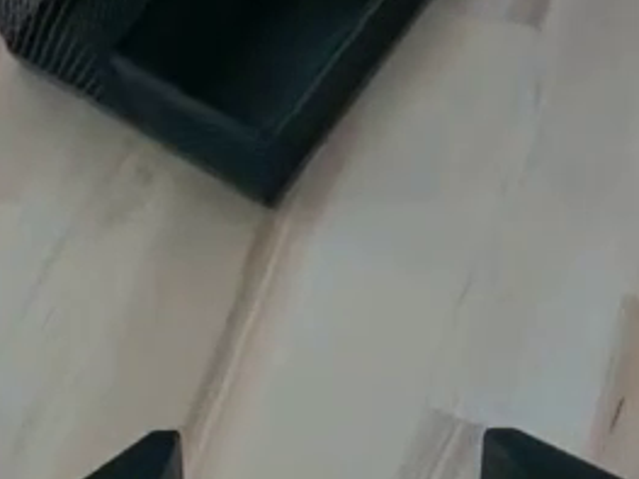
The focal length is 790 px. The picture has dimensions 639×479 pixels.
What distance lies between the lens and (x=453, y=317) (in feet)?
0.721

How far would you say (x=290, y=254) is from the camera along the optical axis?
0.749 feet

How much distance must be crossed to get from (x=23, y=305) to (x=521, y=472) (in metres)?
0.171

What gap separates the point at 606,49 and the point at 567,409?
11.6 cm

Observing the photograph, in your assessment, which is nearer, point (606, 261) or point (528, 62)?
point (606, 261)

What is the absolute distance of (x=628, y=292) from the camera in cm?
22.2

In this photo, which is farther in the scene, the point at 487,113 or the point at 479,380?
the point at 487,113

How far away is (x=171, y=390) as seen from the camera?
0.211 m

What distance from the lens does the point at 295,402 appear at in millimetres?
210

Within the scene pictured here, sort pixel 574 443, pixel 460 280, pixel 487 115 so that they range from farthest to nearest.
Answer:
pixel 487 115 > pixel 460 280 > pixel 574 443

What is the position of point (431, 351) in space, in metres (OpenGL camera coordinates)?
(0.030, -0.031, -0.216)

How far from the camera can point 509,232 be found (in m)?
0.231

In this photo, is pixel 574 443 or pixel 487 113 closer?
pixel 574 443

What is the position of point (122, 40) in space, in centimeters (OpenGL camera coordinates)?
(-6.3, 6.3, -25.5)

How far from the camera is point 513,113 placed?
0.813 ft

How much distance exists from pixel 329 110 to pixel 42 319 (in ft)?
0.335

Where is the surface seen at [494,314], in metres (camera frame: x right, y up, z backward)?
(0.048, -0.021, -0.220)

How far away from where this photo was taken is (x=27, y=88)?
0.835 ft

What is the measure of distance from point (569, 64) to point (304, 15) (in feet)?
0.275

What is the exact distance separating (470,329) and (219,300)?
0.070 metres

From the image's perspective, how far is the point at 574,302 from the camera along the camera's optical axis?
0.221m

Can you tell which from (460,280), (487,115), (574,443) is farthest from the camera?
(487,115)

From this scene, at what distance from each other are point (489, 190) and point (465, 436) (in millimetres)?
73
